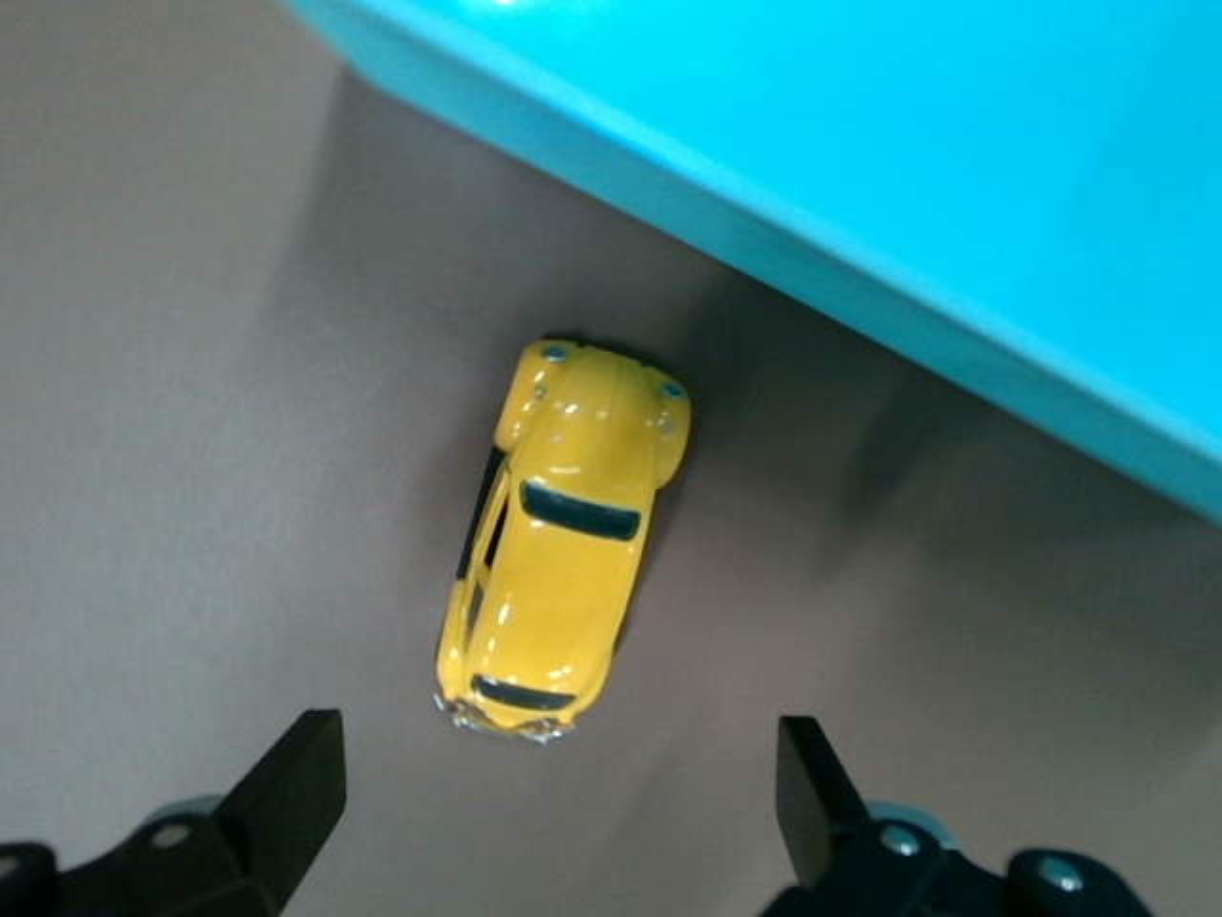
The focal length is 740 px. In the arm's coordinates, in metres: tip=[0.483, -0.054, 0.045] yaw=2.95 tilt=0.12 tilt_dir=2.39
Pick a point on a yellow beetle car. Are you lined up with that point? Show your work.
Yellow beetle car: pixel (592, 428)
Going straight down, the gripper lands at: (562, 682)
Error right in the image ~ 0.009 m
Error up in the image ~ 0.063 m
Image right, in the arm's axes = (cos(yaw), sin(yaw)) = (cos(2.95), sin(2.95)) = (-0.982, 0.190)
Image up, in the arm's axes = (-sin(yaw), cos(yaw)) = (-0.190, -0.982)
Move = error right * image right + error up * image up = 0.009 * (-0.982, 0.190) + 0.063 * (-0.190, -0.982) = (-0.021, -0.060) m
New position = tip + move = (0.483, -0.054) + (-0.021, -0.060) = (0.462, -0.114) m
Distance to move = sqrt((-0.021)**2 + (-0.060)**2) = 0.064 m
Lined up (within 0.02 m)? 0.064 >= 0.02, so no
